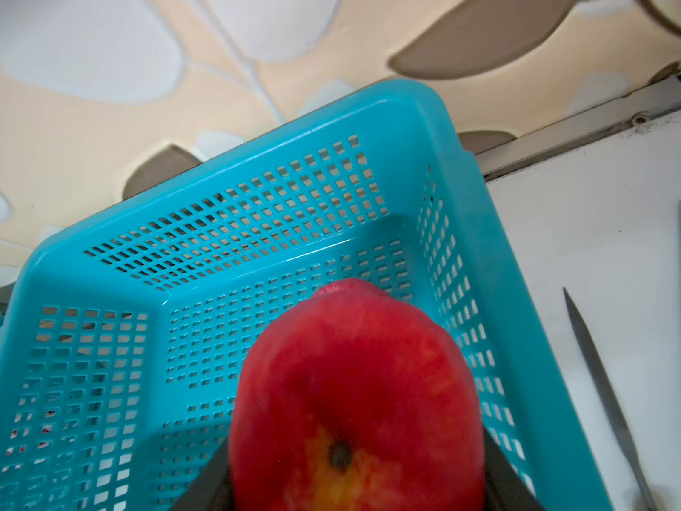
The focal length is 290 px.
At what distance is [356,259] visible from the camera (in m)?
0.247

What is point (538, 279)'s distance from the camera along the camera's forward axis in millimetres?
197

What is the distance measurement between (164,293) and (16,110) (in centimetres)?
18.0

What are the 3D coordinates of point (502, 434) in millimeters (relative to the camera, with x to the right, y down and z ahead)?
(70, 72, 122)

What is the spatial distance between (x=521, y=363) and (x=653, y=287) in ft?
0.495

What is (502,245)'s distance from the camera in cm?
11.2

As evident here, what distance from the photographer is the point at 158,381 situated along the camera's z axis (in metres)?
0.288

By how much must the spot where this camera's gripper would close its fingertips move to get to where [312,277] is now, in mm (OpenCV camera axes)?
(-29, -31, 165)

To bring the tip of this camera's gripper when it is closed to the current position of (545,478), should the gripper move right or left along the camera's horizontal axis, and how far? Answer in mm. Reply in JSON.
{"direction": "right", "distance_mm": 61}

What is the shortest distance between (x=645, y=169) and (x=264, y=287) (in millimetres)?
310

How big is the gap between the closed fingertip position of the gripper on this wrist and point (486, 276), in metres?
0.069

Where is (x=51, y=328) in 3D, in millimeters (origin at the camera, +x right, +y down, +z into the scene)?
(-234, 55, 241)

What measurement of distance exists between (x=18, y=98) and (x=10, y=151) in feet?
0.148

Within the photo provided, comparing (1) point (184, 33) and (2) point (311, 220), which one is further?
(2) point (311, 220)

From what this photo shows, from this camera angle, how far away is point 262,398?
61 millimetres

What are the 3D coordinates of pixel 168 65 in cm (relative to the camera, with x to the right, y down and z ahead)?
(-9.1, -9.4, 15.4)

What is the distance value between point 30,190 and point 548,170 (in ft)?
1.255

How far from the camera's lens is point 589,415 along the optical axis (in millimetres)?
165

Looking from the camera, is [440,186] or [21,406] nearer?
[440,186]

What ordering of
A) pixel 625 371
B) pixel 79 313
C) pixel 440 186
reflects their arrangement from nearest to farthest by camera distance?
pixel 440 186 < pixel 625 371 < pixel 79 313

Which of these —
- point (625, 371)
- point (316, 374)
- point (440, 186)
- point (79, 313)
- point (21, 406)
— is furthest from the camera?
point (79, 313)

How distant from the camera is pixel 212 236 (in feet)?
0.787

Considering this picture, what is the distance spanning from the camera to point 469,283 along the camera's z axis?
123 mm

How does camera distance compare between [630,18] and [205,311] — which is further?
[205,311]

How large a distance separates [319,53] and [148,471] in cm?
34.0

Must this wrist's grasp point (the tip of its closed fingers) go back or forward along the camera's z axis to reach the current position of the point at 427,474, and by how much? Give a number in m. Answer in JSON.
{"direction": "back", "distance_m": 0.041}

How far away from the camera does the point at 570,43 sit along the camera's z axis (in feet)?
0.582
